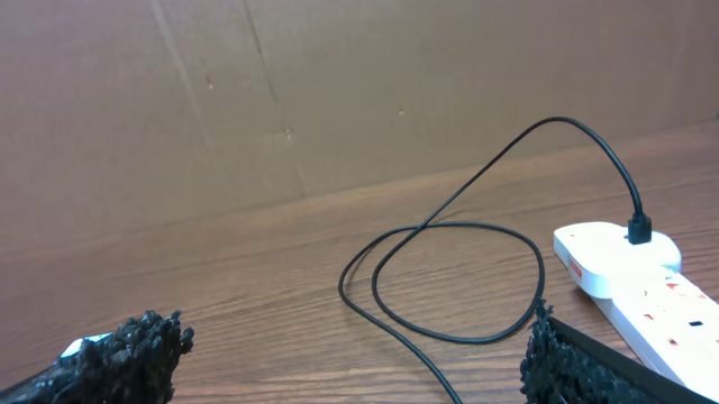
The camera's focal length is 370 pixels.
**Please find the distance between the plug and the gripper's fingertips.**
The fingertips are 27.9 centimeters from the plug.

